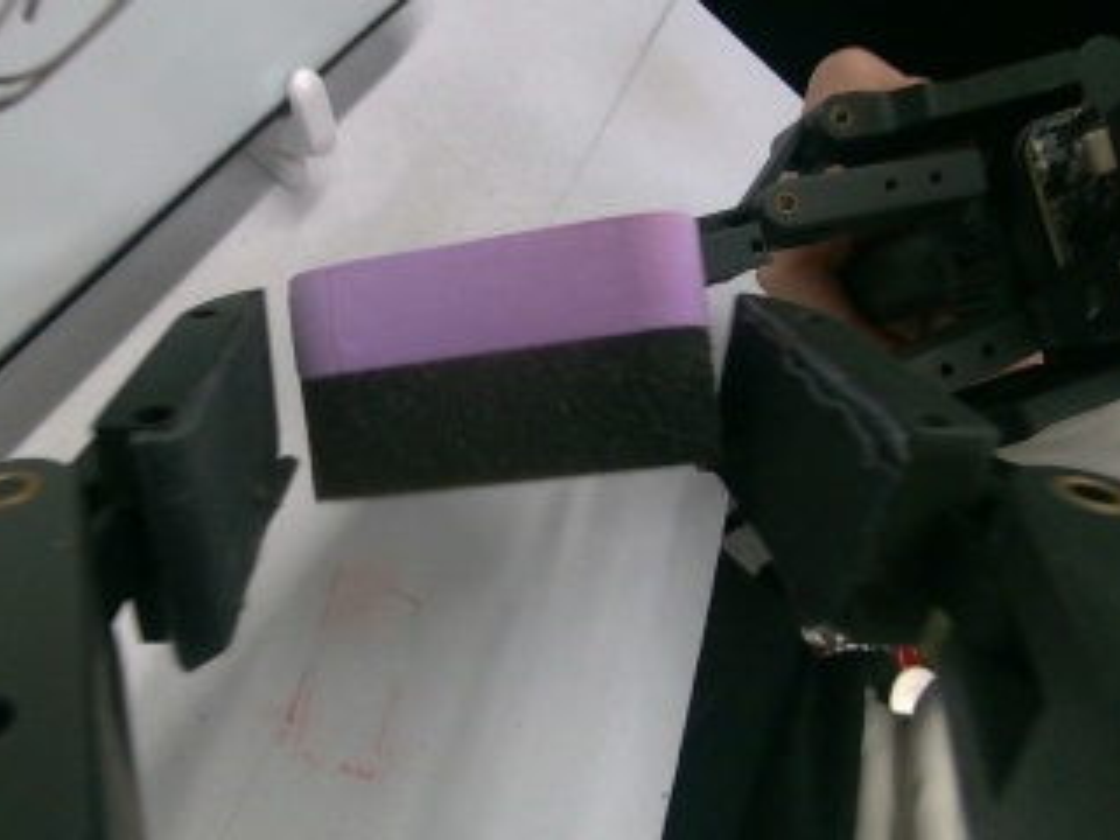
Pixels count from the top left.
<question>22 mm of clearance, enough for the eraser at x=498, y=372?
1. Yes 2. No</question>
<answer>2</answer>
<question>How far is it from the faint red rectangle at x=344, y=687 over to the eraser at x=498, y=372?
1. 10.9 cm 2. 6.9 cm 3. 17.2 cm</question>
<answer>1</answer>
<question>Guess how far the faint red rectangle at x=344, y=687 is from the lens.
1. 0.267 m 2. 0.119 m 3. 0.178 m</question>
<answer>3</answer>
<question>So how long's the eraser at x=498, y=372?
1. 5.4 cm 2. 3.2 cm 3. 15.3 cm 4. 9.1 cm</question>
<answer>1</answer>
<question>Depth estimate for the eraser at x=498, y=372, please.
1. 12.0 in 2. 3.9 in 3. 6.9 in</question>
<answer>2</answer>
